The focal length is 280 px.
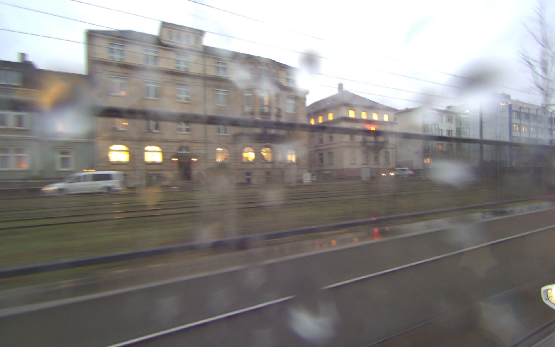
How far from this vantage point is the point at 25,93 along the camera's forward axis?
2718 centimetres

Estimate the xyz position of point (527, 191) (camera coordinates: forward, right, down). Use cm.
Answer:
(467, 407, 25)

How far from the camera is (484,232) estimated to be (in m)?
3.52

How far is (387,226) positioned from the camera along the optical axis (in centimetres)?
432

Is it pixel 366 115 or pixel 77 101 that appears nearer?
pixel 77 101

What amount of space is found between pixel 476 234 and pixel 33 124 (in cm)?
3597

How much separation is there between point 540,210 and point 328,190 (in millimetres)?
9398

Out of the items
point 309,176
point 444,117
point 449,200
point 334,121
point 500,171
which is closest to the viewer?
point 449,200

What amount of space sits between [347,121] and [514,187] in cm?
4595

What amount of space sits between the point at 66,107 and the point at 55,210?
28.1m

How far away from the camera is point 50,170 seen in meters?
29.2

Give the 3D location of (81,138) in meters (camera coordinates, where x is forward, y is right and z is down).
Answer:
(30.37, -21.11, -3.80)

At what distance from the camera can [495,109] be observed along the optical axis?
257 ft

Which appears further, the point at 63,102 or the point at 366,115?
the point at 366,115

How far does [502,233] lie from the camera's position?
378 cm

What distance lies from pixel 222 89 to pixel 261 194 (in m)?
8.86

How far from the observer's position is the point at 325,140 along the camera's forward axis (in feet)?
171

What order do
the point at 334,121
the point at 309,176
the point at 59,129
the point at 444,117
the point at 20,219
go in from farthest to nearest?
the point at 444,117
the point at 334,121
the point at 309,176
the point at 59,129
the point at 20,219

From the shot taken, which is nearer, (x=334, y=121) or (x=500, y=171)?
(x=500, y=171)

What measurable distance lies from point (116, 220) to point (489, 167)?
22.4 feet

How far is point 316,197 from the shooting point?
10236 mm

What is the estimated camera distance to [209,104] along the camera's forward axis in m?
3.49

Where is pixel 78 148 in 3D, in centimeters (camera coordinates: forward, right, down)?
(3025, -2138, -280)
